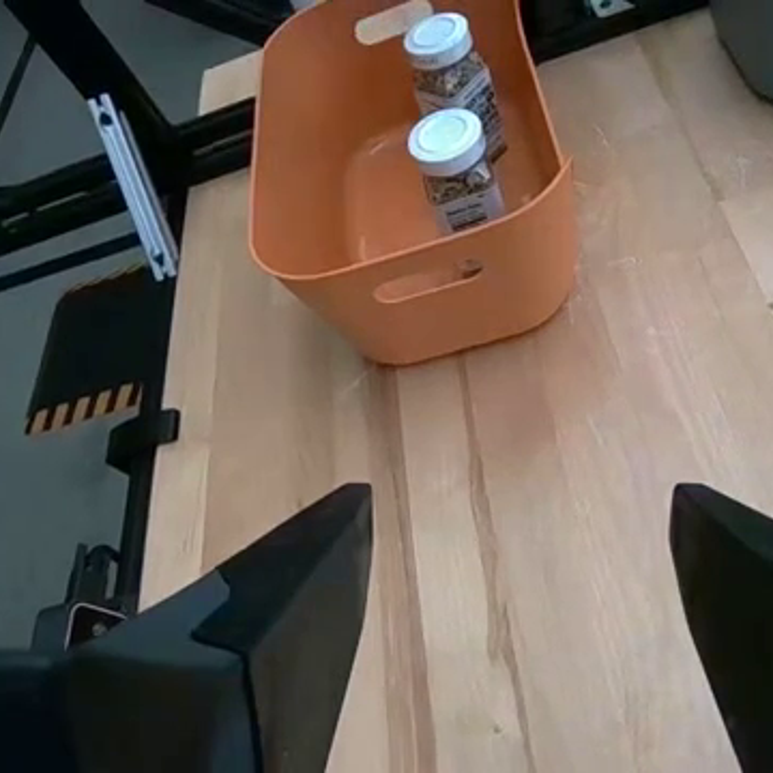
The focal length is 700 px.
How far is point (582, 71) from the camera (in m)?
0.57
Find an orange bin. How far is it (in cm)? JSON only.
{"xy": [426, 293], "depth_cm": 38.8}
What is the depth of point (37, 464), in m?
1.51
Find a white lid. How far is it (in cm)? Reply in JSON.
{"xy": [441, 35], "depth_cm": 44.6}
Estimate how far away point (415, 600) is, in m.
0.38
